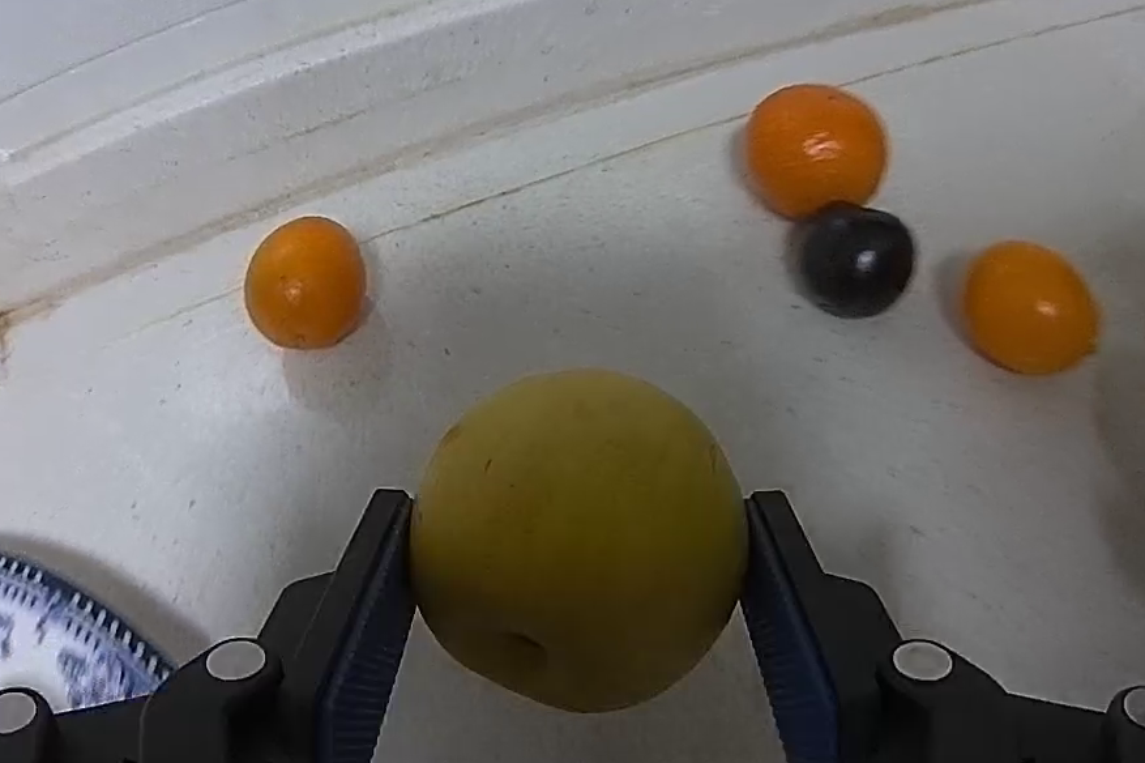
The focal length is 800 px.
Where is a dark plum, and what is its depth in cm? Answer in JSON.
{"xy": [851, 259], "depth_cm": 18.3}
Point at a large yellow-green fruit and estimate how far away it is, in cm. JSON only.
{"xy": [581, 542], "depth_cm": 9.6}
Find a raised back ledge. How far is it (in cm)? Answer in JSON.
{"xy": [456, 43], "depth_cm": 22.4}
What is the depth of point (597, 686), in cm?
10.1
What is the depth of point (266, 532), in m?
0.17
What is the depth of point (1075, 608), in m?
0.14
